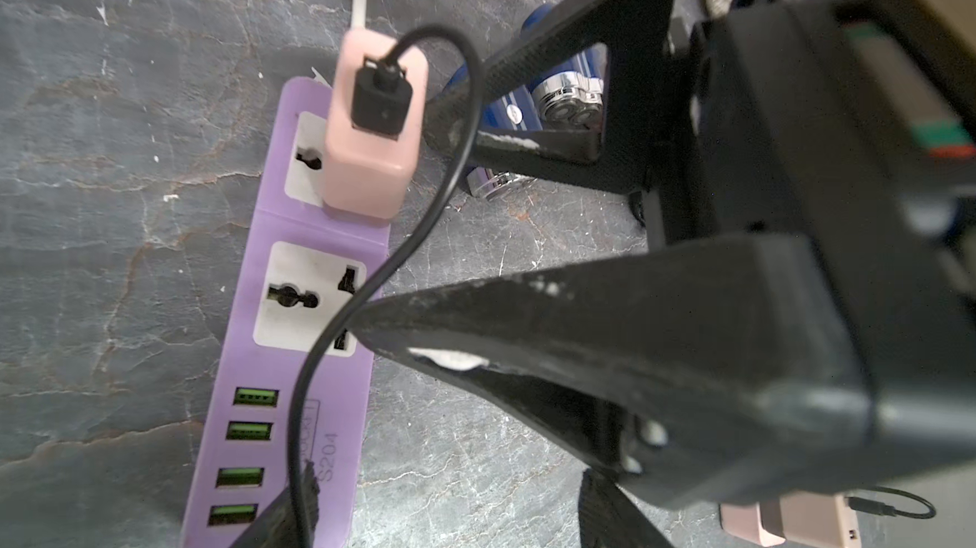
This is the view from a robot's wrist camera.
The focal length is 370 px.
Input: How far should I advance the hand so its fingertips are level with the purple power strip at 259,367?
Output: about 4.5 cm
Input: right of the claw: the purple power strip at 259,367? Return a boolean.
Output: false
